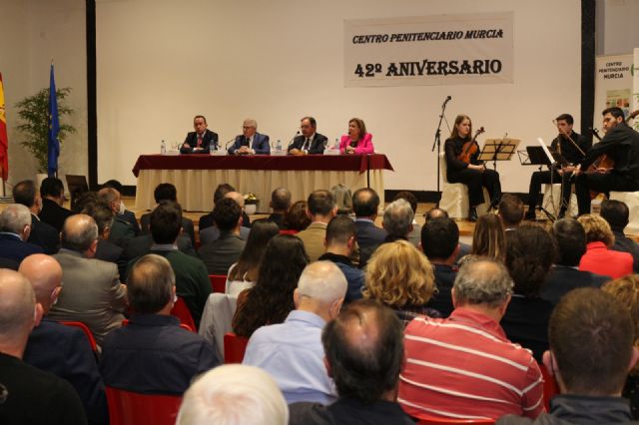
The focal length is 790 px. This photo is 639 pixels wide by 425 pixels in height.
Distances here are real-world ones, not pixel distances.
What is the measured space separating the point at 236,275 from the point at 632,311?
1951 millimetres

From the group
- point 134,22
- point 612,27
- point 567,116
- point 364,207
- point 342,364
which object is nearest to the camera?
point 342,364

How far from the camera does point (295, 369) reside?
249 centimetres

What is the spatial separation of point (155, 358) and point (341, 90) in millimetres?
10523

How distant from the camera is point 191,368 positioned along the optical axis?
2652 millimetres

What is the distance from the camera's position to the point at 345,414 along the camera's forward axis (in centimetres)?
183

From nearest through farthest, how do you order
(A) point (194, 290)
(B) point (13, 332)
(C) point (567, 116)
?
(B) point (13, 332), (A) point (194, 290), (C) point (567, 116)

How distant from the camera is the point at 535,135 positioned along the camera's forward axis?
11734 mm

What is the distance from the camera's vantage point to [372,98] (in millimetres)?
12641

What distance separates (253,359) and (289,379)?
5.5 inches

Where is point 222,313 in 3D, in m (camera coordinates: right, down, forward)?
(-0.44, 0.46, 3.57)

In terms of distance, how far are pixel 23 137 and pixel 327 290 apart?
1326 cm

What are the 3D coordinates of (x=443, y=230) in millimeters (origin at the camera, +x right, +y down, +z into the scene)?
(591, 88, 3775)

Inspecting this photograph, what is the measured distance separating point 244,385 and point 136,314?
1.67 metres

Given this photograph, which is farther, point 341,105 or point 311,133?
point 341,105

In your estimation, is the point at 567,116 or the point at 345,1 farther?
the point at 345,1

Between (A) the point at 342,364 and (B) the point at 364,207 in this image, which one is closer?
(A) the point at 342,364

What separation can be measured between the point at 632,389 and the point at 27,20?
571 inches

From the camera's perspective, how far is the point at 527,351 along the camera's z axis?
2447mm

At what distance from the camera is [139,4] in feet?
46.4

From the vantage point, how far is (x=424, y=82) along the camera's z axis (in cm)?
1226

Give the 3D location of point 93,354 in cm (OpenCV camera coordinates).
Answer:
(-84, 53, 294)

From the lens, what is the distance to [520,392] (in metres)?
2.40
